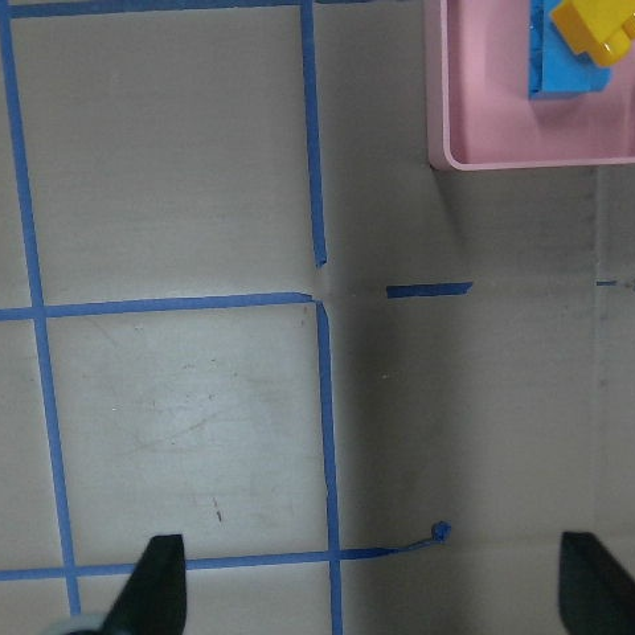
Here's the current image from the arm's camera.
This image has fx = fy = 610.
side shift to align with the block located at [598, 27]	Right 6.9 inches
TCP advance needed to reach the block located at [598, 27]	11.8 inches
